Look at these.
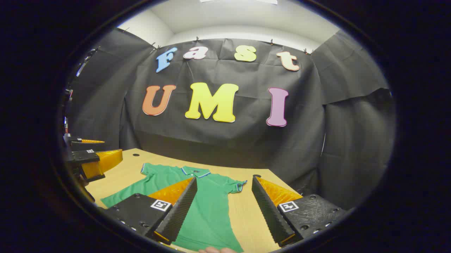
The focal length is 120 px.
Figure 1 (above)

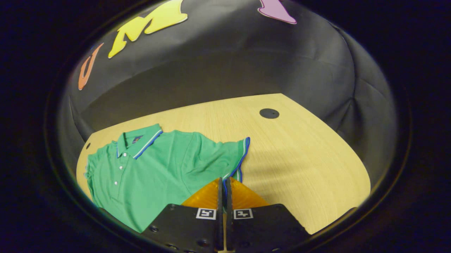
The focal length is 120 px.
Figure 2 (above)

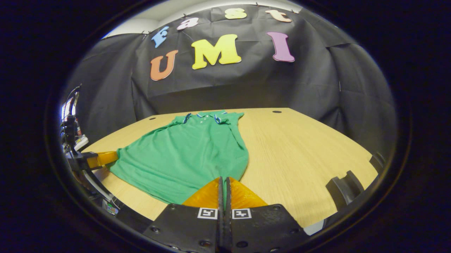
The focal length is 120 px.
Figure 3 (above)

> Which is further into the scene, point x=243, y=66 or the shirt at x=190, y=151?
point x=243, y=66
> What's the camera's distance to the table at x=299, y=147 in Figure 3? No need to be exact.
234 millimeters
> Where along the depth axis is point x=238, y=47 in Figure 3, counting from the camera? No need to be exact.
550 millimeters
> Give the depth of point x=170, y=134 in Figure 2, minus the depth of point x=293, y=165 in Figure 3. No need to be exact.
58 millimeters
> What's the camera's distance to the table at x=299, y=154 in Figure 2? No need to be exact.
172 millimeters
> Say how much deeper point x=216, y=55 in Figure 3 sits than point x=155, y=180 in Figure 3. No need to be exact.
438 millimeters
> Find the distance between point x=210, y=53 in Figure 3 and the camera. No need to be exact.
603 millimeters
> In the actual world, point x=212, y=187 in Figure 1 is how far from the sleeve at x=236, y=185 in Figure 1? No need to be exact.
112 millimeters
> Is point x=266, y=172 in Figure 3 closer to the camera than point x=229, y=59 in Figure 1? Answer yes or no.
yes
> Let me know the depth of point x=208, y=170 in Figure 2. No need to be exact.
160 millimeters
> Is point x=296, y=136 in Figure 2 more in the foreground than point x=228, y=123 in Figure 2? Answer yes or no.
yes
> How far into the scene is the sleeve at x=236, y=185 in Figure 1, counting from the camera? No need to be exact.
448 millimeters
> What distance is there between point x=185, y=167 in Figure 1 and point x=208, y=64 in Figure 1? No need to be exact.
884 millimeters
